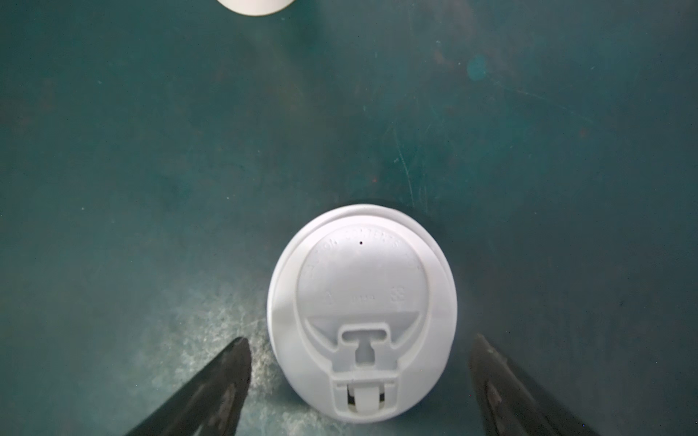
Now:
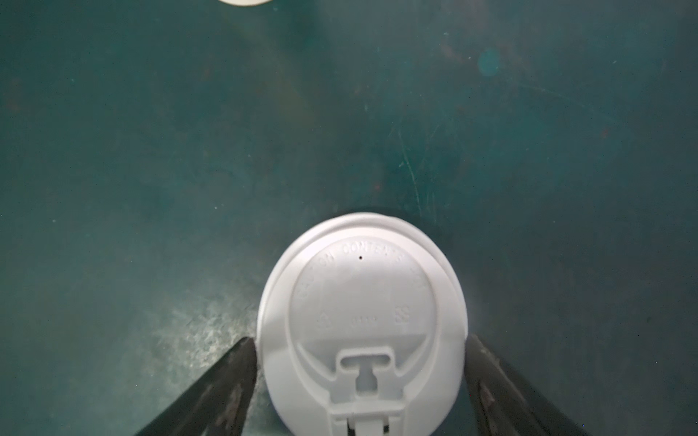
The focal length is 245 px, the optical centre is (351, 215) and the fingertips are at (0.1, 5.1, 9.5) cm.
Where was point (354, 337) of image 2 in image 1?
[354, 314]
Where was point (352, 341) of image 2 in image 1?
[353, 317]
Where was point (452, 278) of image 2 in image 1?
[443, 263]
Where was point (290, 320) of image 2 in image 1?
[297, 298]
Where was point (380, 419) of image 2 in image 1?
[377, 386]
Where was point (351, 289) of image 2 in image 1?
[352, 271]
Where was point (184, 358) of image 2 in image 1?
[198, 333]
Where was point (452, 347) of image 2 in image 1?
[442, 324]
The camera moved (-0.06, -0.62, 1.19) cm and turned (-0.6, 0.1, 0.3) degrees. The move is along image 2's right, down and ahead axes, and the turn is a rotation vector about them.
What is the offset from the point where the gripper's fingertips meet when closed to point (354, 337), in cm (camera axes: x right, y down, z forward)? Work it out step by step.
In image 1: (354, 314)
Lens distortion: small
Corrected for the turn = (354, 314) rotated by (0.6, -0.1, -0.3) degrees = (354, 311)
Parallax in y = 311 − 337 = -26 px
Pixels from centre = 311 − 215 = 96 px
Depth = (focal length × move down − pixels from centre × move ahead) / parallax = (245 × (-0.62) − 96 × 1.19) / (-26) = (-151.9 − 114.24) / (-26) = -266.14 / (-26) = 10.2 cm
Right of the camera ≈ 0.1 cm
Down from the camera ≈ 4.8 cm
From the fingertips = (right, down, depth) − fingertips = (0.1, 4.8, 10.2) − (0.1, 5.1, 9.5) = (0.0, -0.3, 0.7) cm
Between the fingers? maybe
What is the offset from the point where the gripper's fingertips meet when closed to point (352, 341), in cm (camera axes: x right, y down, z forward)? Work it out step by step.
In image 1: (353, 317)
Lens distortion: small
Corrected for the turn = (353, 317) rotated by (0.6, -0.1, -0.3) degrees = (353, 314)
Parallax in y = 314 − 341 = -27 px
Pixels from centre = 314 − 215 = 99 px
Depth = (focal length × move down − pixels from centre × move ahead) / parallax = (245 × (-0.62) − 99 × 1.19) / (-27) = (-151.9 − 117.81) / (-27) = -269.71 / (-27) = 10.0 cm
Right of the camera ≈ 0.1 cm
Down from the camera ≈ 4.8 cm
From the fingertips = (right, down, depth) − fingertips = (0.1, 4.8, 10.0) − (0.1, 5.1, 9.5) = (0.0, -0.3, 0.5) cm
Between the fingers? maybe
